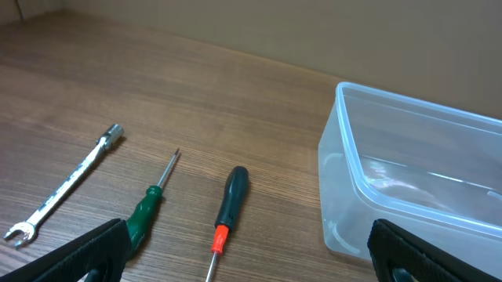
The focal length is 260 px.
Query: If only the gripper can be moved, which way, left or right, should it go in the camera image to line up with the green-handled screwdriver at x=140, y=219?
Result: left
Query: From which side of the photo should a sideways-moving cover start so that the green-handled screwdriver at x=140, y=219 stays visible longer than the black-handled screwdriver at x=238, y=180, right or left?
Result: right
